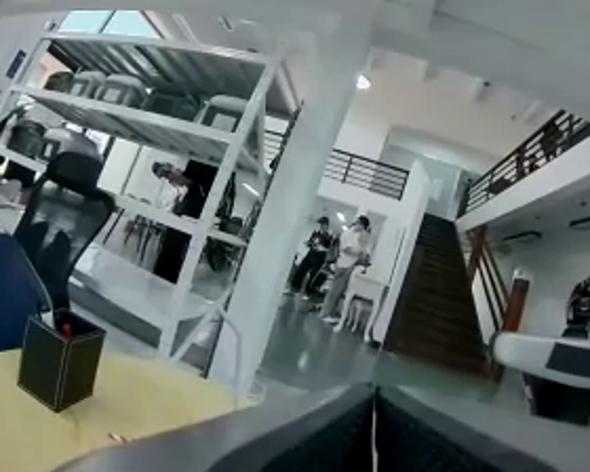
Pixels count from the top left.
[request] I need the actual distance from the spot at pixel (553, 135) to the spot at pixel (323, 129), not the on-screen one.
Options: 2.09 meters | 0.53 meters | 4.14 meters | 1.06 meters
[reply] 4.14 meters
[request] Tell me the depth offset from the spot at pixel (213, 355) to the spot at pixel (553, 135).
Options: 1.83 meters | 0.86 meters | 3.89 meters | 0.40 meters
[reply] 1.83 meters
[request] The spot at pixel (277, 363) — depth?
Options: 3.92 meters | 2.27 meters
[reply] 2.27 meters
[request] Is it the spot at pixel (104, 22) or the spot at pixel (323, 129) that's closer to the camera?
Options: the spot at pixel (323, 129) | the spot at pixel (104, 22)
[reply] the spot at pixel (323, 129)
[request] Depth estimate for the spot at pixel (460, 312), please.
Options: 1.25 meters | 4.07 meters | 2.75 meters | 1.86 meters
[reply] 4.07 meters
[request] Next, the distance between the spot at pixel (277, 363) and the spot at pixel (475, 13).
Options: 5.31 meters | 2.84 meters
[reply] 2.84 meters
[request] Quick sanity check: the spot at pixel (475, 13) more than 3.9 meters out from the camera?
Options: No | Yes
[reply] No
